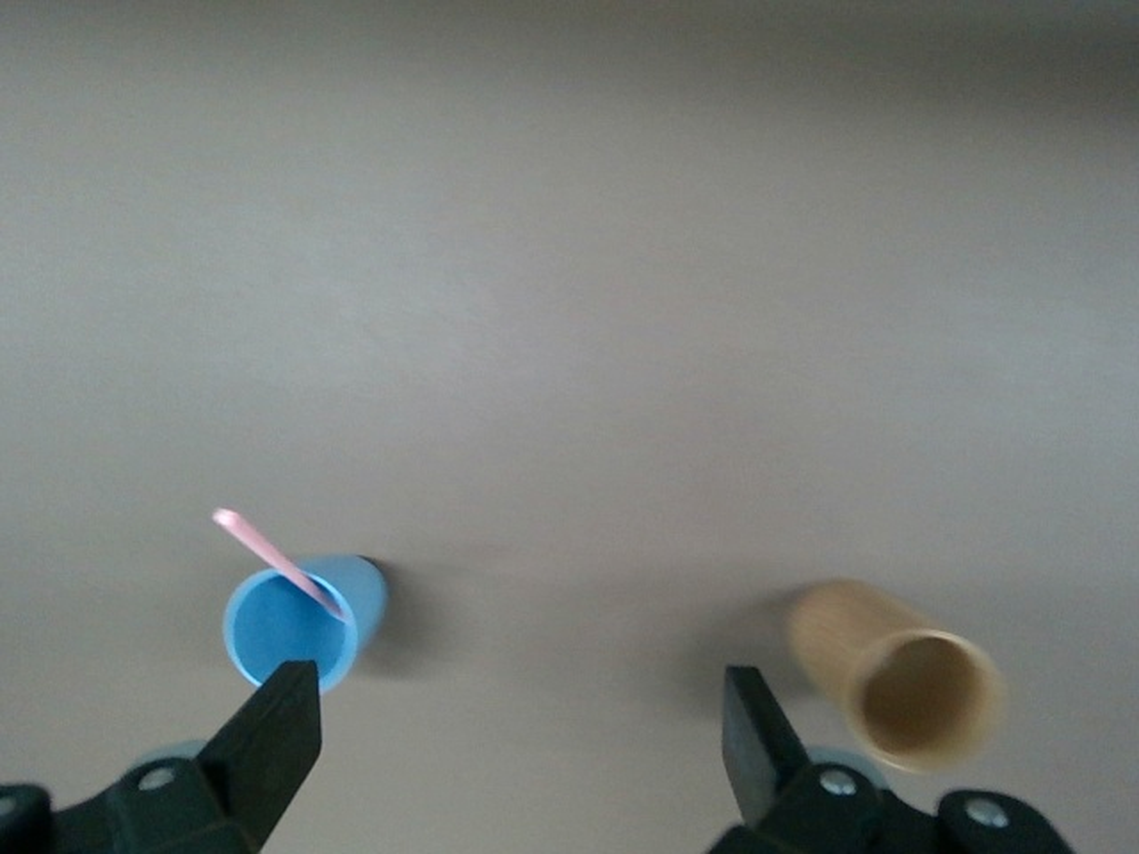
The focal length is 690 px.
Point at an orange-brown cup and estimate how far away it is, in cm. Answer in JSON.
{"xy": [919, 692], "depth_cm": 43.9}
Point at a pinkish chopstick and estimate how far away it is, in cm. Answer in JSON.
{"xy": [242, 532], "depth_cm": 36.7}
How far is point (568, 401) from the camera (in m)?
0.509
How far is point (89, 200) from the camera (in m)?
0.520
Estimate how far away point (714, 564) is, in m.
0.507
